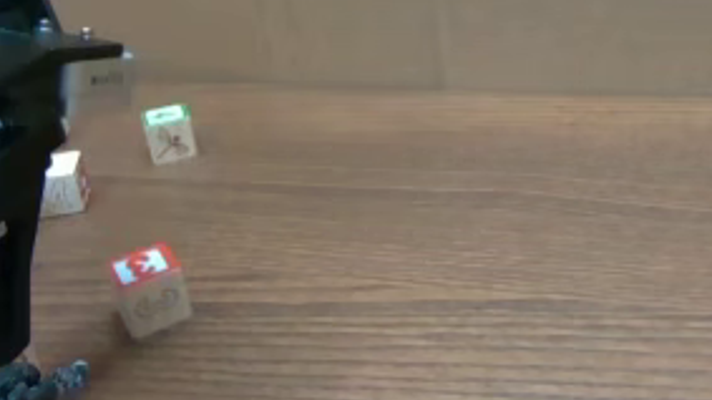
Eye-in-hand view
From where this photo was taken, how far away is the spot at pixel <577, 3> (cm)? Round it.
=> Roughly 57 cm
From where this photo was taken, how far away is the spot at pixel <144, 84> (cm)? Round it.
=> Roughly 73 cm
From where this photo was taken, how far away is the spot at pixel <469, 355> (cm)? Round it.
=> Roughly 38 cm
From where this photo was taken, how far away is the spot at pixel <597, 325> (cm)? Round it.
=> Roughly 39 cm
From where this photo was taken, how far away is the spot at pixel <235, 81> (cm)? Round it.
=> Roughly 72 cm
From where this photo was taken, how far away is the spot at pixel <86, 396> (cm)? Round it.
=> Roughly 40 cm
